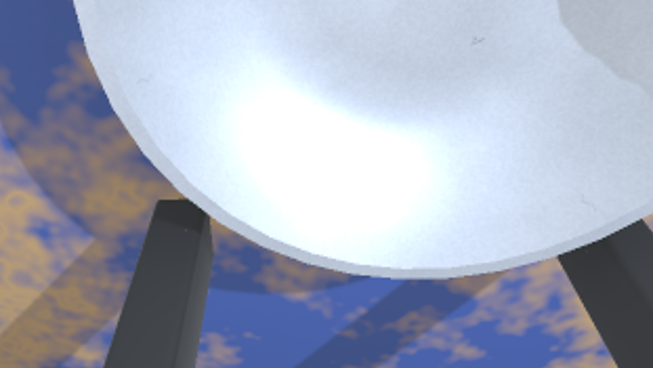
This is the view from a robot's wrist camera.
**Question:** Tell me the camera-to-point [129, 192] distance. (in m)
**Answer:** 0.136m from the camera.

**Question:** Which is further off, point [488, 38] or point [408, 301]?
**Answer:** Point [408, 301].

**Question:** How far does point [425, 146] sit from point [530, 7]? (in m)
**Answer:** Just about 0.034m.

